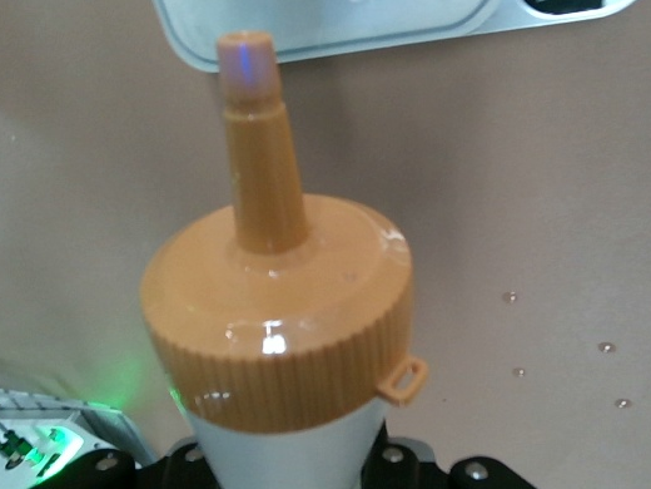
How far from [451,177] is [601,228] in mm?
85

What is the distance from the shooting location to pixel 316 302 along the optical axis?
2.98 inches

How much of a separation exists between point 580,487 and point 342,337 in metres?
0.41

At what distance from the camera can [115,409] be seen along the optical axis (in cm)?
53.2

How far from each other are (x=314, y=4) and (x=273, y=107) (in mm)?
143

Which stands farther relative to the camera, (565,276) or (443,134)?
(565,276)

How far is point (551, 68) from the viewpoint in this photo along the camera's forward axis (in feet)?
0.70

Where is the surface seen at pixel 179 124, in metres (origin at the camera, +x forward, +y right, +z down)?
(0.292, -0.087, -0.071)

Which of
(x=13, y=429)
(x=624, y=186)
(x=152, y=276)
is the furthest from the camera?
(x=13, y=429)

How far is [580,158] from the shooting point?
234mm

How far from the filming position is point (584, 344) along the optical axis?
0.981ft

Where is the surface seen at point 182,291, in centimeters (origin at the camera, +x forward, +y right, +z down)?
(8.1, -2.3, 0.8)

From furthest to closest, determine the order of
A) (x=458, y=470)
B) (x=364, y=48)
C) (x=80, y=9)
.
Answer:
(x=80, y=9)
(x=364, y=48)
(x=458, y=470)

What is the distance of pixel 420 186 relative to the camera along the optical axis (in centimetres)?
26.9

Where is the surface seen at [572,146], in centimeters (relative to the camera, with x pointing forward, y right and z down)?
(23.1, 12.2, -4.8)

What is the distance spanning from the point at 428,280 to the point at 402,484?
0.21m

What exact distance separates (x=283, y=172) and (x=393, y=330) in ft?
0.10

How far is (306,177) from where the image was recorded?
0.943 feet

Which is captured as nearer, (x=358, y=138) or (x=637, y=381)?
(x=358, y=138)

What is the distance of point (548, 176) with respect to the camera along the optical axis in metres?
0.24

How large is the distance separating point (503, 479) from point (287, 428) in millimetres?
56

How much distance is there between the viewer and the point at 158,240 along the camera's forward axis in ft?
1.17

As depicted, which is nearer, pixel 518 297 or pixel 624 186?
pixel 624 186
